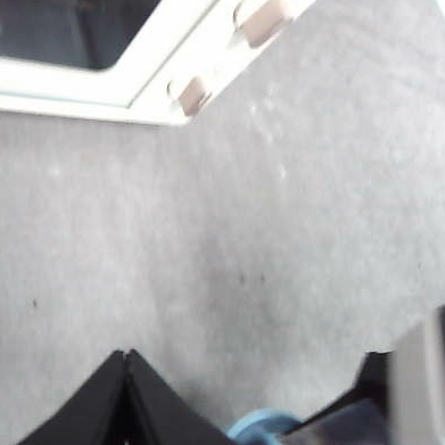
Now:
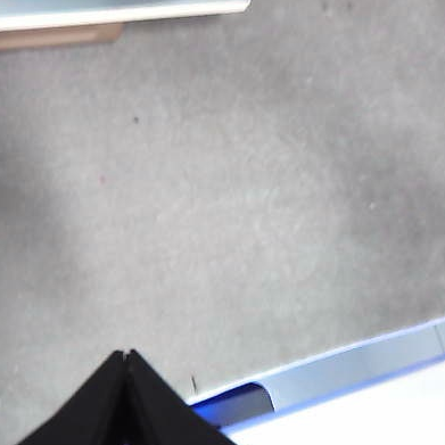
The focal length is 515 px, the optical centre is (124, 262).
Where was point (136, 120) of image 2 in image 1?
hidden
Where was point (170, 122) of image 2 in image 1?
hidden
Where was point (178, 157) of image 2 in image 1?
out of view
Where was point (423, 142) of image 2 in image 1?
hidden
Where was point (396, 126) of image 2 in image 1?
[302, 401]
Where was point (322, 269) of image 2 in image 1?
out of view
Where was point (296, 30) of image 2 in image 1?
[217, 307]
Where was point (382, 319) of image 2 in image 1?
out of view
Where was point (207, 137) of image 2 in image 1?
hidden
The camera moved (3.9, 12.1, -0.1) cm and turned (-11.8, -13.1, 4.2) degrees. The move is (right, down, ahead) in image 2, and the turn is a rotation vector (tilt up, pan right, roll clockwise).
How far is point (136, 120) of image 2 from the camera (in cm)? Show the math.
Same point in image 1: hidden, so can't triangulate
Depth ~ 34.8 cm
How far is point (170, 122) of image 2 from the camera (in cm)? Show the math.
Same point in image 1: hidden, so can't triangulate
Depth ~ 35.4 cm
